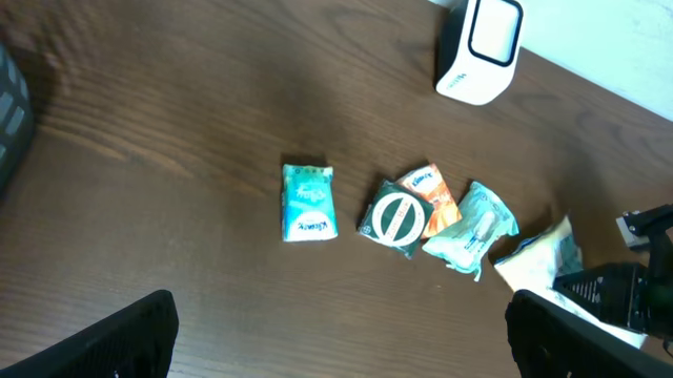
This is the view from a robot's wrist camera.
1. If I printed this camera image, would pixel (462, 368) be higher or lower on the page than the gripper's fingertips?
lower
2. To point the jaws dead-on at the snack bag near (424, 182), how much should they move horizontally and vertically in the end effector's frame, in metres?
right: 0.096 metres, down: 0.091 metres
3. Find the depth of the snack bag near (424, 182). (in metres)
0.389 metres
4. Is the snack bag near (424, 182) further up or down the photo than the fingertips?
up
